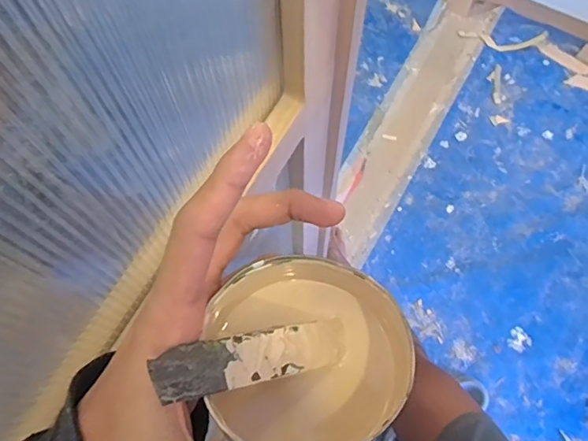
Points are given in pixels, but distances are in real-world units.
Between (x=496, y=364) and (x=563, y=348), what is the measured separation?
171mm

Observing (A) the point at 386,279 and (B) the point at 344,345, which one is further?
(A) the point at 386,279

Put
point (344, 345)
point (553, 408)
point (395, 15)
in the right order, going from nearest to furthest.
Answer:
point (344, 345) < point (553, 408) < point (395, 15)

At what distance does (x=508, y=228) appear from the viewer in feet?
4.21

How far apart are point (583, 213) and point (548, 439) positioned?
0.55 m

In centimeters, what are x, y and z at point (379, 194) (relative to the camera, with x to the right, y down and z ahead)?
(21.7, -6.7, 132.1)

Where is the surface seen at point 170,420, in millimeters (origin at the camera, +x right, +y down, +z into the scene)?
(-45, 73, 191)

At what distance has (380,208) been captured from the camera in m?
1.31

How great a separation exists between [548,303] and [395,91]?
0.67 meters

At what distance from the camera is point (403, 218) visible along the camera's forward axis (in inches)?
51.21

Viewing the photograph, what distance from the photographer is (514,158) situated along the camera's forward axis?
4.452ft

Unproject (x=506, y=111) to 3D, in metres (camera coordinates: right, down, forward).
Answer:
(0.568, -0.292, 1.391)

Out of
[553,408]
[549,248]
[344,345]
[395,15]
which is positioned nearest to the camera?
[344,345]

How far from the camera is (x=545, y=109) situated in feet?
4.58

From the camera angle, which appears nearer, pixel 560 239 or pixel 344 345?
pixel 344 345

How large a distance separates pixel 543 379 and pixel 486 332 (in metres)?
0.15

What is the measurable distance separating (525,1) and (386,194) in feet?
2.26

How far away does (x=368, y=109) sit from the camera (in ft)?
4.61

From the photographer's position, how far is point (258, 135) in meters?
0.18

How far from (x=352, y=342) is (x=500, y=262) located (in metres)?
1.13

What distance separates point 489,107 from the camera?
1.40 m

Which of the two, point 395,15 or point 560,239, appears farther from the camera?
point 395,15

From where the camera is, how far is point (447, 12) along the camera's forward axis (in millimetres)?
1481
